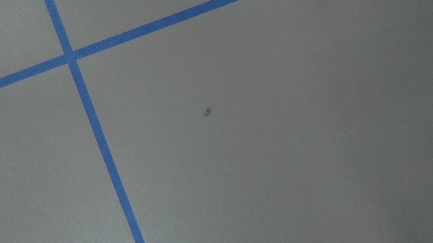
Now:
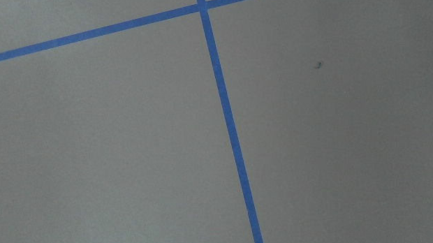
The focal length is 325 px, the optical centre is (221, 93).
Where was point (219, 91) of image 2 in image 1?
[101, 150]
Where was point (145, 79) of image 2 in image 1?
[20, 144]
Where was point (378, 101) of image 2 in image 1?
[276, 146]
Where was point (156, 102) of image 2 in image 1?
[35, 167]
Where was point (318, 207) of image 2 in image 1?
out of view
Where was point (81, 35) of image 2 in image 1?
out of view
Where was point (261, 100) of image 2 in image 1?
[148, 156]
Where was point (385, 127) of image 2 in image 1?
[286, 174]
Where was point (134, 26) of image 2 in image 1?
out of view
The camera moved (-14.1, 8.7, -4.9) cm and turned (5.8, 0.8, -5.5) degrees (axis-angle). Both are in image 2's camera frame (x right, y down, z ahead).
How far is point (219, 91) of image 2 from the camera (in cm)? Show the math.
Match in image 1: (101, 150)
Lens distortion: small
Without the rotation = (101, 150) rotated by (-5.8, -0.8, 5.5) degrees = (87, 173)
Disparity in x = 87 - 219 = -132 px
Pixels from centre = 87 - 221 = -134 px
Depth = (focal length * move right - pixels from centre * move ahead) / disparity = (325 * (-14.1) - (-134) * (-4.9)) / (-132) = (-4582.5 - 656.6) / (-132) = -5239.1 / (-132) = 39.7 cm
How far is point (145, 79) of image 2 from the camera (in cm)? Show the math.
Match in image 1: (20, 144)
Lens distortion: small
Without the rotation = (20, 144) rotated by (-5.8, -0.8, 5.5) degrees = (4, 158)
Disparity in x = 4 - 145 = -141 px
Pixels from centre = 4 - 221 = -217 px
Depth = (focal length * move right - pixels from centre * move ahead) / disparity = (325 * (-14.1) - (-217) * (-4.9)) / (-141) = (-4582.5 - 1063.3) / (-141) = -5645.8 / (-141) = 40.0 cm
